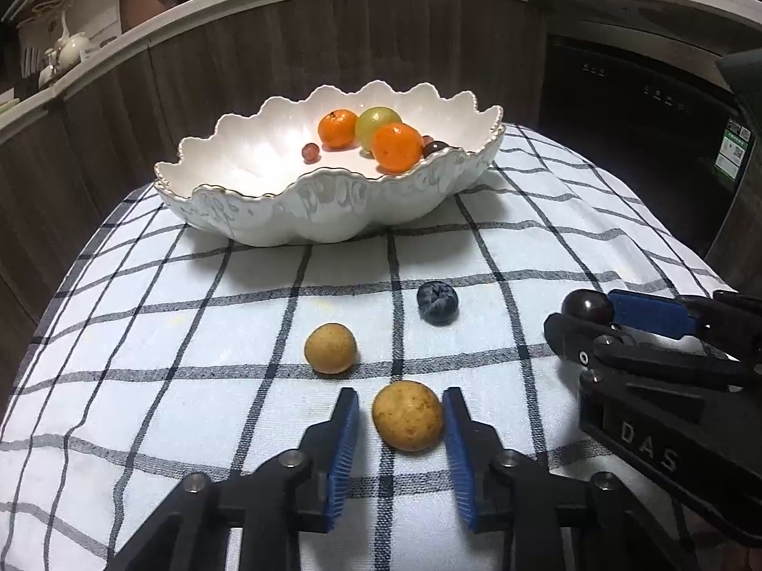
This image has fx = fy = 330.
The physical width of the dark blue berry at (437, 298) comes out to 20 mm.
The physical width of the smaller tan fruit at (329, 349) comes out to 22 mm.
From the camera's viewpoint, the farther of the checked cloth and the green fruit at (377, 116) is the green fruit.
